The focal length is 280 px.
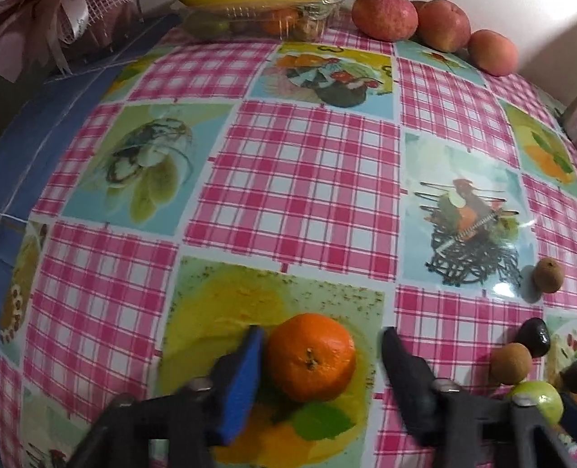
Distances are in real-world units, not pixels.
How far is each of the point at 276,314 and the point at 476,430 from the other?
0.103 metres

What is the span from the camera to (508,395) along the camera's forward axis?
0.092 m

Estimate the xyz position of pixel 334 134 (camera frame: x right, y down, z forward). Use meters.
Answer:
(0.030, -0.069, 0.181)

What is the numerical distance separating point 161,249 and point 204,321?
0.162ft

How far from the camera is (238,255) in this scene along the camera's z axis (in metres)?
0.145

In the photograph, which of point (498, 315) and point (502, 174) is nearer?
point (498, 315)

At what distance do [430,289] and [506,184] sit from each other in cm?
12.3

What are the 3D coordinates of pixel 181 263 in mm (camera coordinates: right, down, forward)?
(-59, 15, 143)

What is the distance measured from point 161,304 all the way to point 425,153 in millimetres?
196

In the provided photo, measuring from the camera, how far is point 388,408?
0.364 feet

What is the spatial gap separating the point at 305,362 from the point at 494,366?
0.108 m

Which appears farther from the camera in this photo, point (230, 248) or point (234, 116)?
point (234, 116)

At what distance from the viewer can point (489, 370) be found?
0.114 metres

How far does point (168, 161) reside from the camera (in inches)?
6.82

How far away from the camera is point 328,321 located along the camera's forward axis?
108 mm

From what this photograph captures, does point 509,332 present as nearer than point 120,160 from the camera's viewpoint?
Yes

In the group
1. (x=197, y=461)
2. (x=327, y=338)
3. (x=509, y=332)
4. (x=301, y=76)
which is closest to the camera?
(x=197, y=461)

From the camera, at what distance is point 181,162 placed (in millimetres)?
172

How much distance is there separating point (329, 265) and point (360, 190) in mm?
52

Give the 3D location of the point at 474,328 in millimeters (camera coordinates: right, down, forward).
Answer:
(106, 53, 126)

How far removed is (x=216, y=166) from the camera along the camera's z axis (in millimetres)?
170

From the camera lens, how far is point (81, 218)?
0.157 metres

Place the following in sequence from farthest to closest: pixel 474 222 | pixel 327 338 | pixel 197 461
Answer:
pixel 474 222 → pixel 327 338 → pixel 197 461
